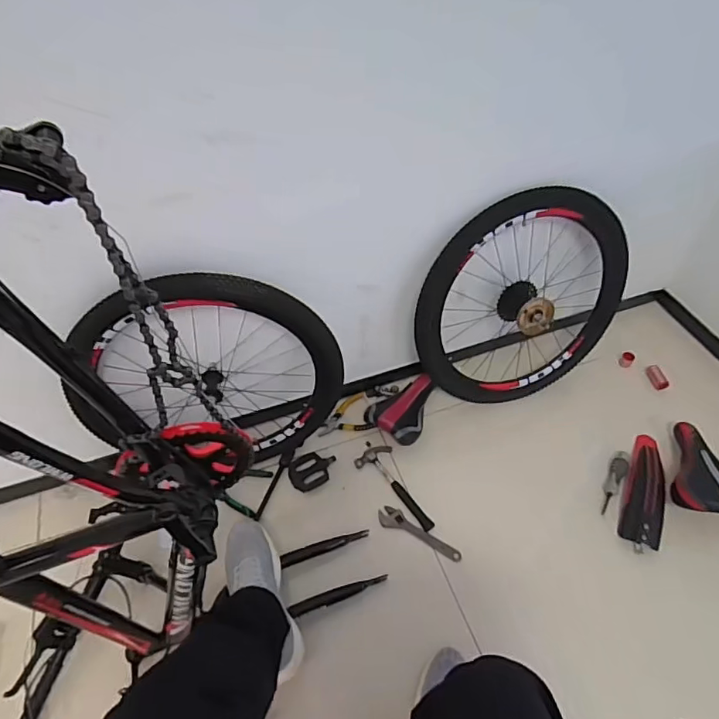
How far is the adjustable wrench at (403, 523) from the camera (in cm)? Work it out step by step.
Edge pixels: (378, 512), (460, 553)
Physical size across the line of sight ≈ 20.0 cm
Apparent size = √((460 − 378)² + (553 − 512)²) = 92 px
Focal length ≈ 500 px
Depth = focal length × physical size / apparent size = 500 × 20.0 / 92 = 108.7 cm
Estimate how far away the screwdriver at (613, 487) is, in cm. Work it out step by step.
Edge pixels: (621, 451), (603, 515)
Physical size across the line of sight ≈ 15.2 cm
Apparent size = √((621 − 603)² + (515 − 451)²) = 66 px
Depth = focal length × physical size / apparent size = 500 × 15.2 / 66 = 115.2 cm
